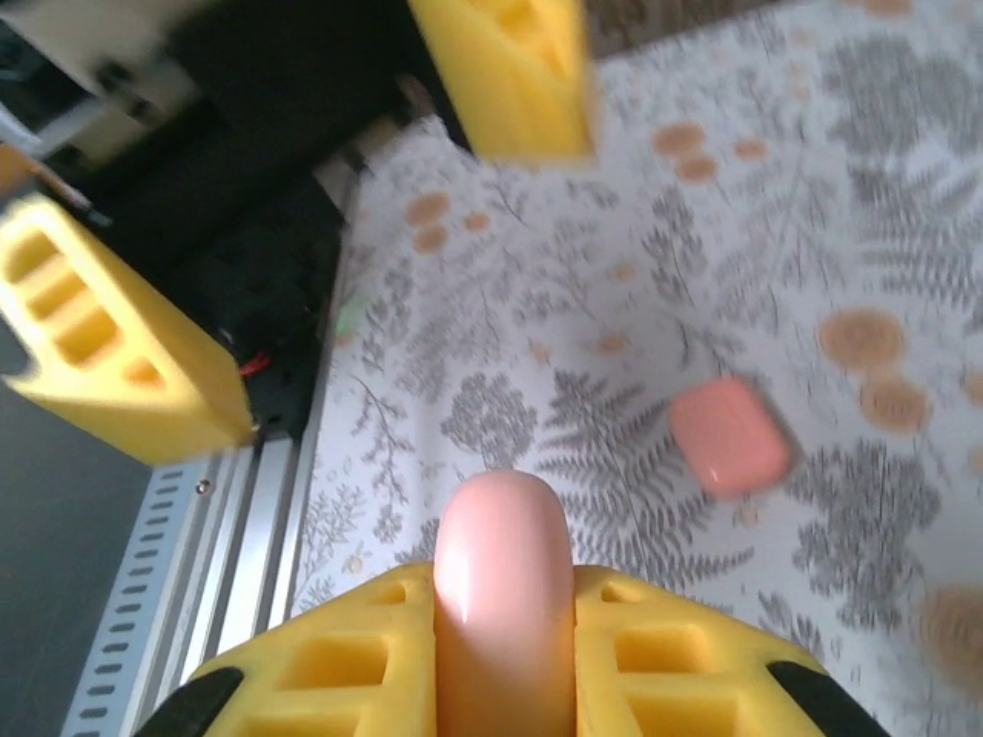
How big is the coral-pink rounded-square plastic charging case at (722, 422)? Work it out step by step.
True size: about 5.8 cm
Edge pixels: (702, 384), (759, 491)
Size in the image = sqrt((759 - 702)^2 + (491 - 384)^2) = 121 px
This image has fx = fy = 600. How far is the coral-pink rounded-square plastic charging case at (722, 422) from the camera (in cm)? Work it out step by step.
Depth = focal length * true size / size in the image = 600 * 5.8 / 121 = 28.8 cm
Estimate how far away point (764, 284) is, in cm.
34.9
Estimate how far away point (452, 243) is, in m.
0.46
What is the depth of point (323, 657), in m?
0.07
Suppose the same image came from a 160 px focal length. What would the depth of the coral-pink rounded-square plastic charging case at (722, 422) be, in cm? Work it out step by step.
Depth = focal length * true size / size in the image = 160 * 5.8 / 121 = 7.7 cm
